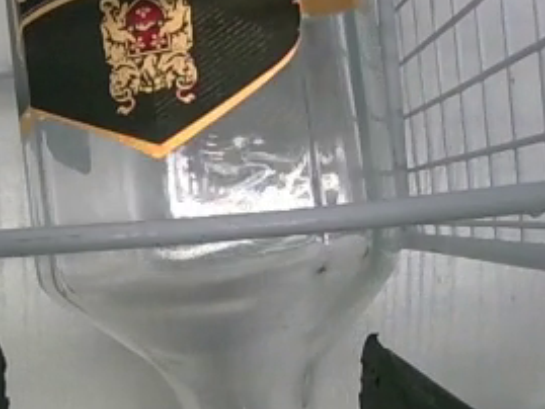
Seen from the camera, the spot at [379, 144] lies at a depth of 21.1 centimetres.
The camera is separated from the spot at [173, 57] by 13.2 centimetres.
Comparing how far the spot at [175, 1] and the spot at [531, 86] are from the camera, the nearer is the spot at [175, 1].
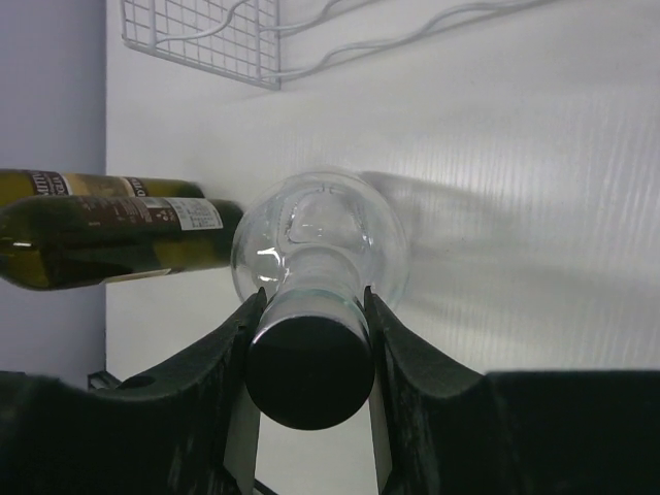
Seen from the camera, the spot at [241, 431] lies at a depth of 9.7 centimetres.
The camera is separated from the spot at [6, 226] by 27.8 centimetres.
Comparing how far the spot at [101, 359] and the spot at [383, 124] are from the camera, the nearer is the spot at [383, 124].
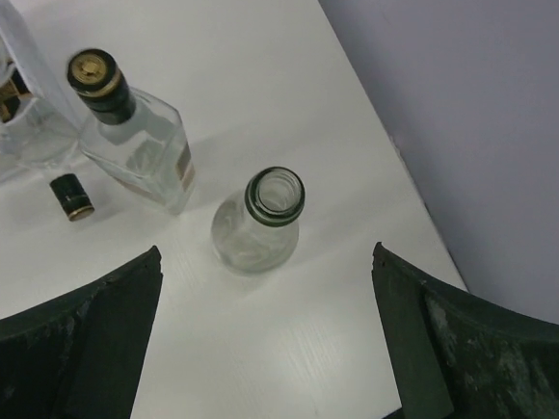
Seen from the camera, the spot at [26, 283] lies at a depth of 44.0 centimetres.
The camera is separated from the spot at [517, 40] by 33.5 centimetres.
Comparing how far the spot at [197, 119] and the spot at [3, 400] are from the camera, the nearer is the spot at [3, 400].
